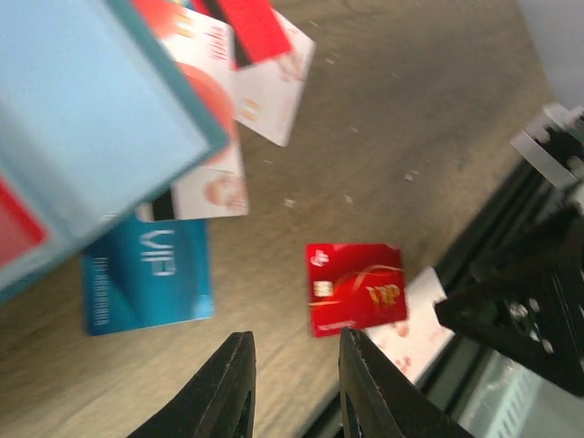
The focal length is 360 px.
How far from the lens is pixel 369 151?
255 mm

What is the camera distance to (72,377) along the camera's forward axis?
0.441 feet

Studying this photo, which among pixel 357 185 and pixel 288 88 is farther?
pixel 357 185

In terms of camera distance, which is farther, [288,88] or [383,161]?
[383,161]

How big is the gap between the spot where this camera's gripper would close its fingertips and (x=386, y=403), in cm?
4.1

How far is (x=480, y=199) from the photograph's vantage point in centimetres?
33.9

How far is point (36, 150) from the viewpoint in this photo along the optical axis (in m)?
0.127

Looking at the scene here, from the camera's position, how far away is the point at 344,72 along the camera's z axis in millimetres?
253

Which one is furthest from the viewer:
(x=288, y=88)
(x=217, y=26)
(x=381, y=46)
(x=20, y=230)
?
(x=381, y=46)

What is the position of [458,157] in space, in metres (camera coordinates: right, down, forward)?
(0.150, -0.060, 0.327)

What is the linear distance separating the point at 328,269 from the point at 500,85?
344mm

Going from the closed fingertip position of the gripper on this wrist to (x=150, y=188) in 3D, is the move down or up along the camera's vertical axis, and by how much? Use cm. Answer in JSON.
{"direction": "up", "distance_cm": 4.9}

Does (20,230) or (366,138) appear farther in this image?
(366,138)

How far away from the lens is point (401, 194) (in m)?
0.269

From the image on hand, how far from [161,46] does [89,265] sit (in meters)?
0.104

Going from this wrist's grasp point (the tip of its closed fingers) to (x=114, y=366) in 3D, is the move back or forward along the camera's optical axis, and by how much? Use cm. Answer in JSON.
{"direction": "forward", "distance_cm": 4.8}

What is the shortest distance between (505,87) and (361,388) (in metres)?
0.462

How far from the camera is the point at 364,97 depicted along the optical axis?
262 mm

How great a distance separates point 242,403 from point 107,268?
0.319 ft

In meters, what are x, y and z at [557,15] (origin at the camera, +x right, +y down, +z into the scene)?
(0.373, -0.293, 0.504)

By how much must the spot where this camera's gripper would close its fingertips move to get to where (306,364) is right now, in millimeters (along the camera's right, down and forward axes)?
(5, 44, 101)

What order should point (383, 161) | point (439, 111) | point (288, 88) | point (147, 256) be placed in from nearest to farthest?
point (147, 256) → point (288, 88) → point (383, 161) → point (439, 111)

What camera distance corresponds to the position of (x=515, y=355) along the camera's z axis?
18.2 cm

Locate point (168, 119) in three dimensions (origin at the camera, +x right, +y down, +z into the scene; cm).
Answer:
(-5.7, -4.6, 15.9)

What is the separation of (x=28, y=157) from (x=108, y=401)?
0.097 metres

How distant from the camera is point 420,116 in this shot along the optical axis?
301 millimetres

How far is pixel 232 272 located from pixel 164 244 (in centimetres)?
3.6
